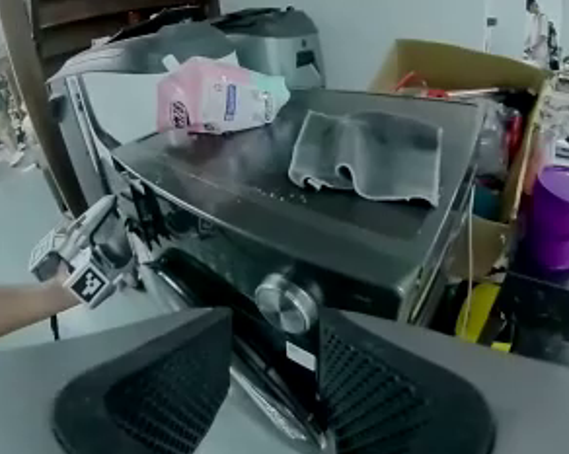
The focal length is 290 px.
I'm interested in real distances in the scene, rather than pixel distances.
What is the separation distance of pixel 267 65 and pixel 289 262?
3.894 feet

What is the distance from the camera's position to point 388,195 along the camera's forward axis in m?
0.29

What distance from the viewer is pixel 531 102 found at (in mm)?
717

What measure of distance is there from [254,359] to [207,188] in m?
0.23

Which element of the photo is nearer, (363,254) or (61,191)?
(363,254)

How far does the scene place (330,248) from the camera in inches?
9.94

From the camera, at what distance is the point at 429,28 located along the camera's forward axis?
1.11m

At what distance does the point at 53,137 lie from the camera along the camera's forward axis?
135.5cm

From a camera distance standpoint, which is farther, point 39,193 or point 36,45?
point 39,193

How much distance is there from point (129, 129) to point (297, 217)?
2.221 ft

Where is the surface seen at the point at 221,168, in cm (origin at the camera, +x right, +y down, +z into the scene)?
(-9.0, -8.2, 40.4)

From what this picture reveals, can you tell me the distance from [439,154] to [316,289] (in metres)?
0.23

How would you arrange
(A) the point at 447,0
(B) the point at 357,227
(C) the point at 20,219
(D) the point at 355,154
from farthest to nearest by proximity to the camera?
(C) the point at 20,219
(A) the point at 447,0
(D) the point at 355,154
(B) the point at 357,227

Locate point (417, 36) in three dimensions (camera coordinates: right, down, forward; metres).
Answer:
(0.663, -0.895, 1.159)

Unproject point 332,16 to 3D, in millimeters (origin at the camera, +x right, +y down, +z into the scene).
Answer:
(268, -1110, 1305)

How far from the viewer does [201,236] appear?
0.34m

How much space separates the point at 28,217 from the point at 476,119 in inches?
121.05

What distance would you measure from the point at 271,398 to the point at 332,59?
63.71 inches

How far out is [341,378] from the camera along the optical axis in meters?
0.10

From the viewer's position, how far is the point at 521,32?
1.31 m

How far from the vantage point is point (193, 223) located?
34.1cm

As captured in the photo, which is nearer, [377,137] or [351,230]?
[351,230]

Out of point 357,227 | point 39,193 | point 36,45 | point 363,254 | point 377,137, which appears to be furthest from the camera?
point 39,193
